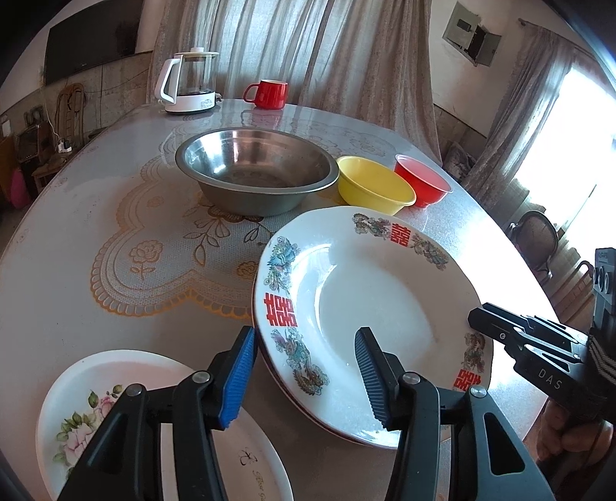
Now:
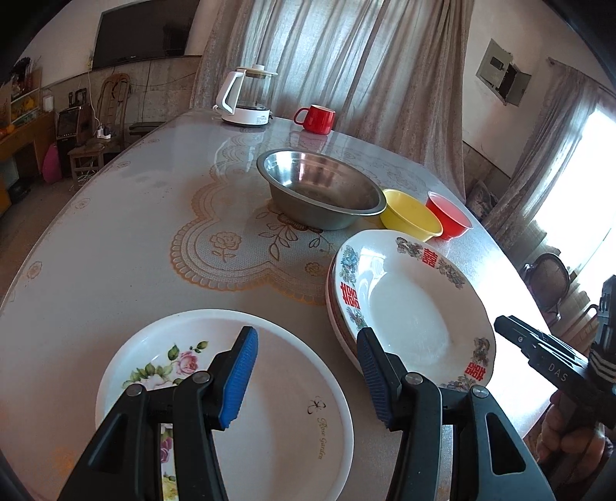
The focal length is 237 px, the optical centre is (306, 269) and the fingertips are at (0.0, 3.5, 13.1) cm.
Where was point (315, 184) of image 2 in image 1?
[254, 163]
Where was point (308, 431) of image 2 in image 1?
[245, 483]
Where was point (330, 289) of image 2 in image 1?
[253, 304]
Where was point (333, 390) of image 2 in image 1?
[260, 443]
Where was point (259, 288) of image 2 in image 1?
[180, 306]
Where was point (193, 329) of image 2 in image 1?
[101, 374]
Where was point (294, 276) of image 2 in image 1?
[223, 284]
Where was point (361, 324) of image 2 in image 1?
[296, 349]
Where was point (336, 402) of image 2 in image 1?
[265, 457]
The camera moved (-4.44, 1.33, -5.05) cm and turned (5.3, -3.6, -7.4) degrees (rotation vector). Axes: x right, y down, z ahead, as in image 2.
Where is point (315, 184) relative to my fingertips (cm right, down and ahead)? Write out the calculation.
Match in image 1: (254, 163)
Lens distortion: too large to triangulate
Depth ≈ 34.1 cm
Right of the camera ≈ 1.5 cm
Down from the camera ≈ -12.8 cm
Offset = (right, down, depth) - fingertips = (1.5, -12.8, 34.1) - (0.0, 3.5, 13.1) = (1.5, -16.3, 21.0) cm
Between the fingers? no
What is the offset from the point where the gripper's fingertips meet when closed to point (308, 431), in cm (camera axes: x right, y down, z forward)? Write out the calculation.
Match in image 1: (245, 483)
Lens distortion: too large to triangulate
Depth ≈ 12.6 cm
Right of the camera ≈ 0.2 cm
Down from the camera ≈ 10.4 cm
Offset = (right, down, depth) - fingertips = (0.2, 10.4, 12.6) - (0.0, 3.5, 13.1) = (0.2, 6.9, -0.5) cm
Between the fingers? no
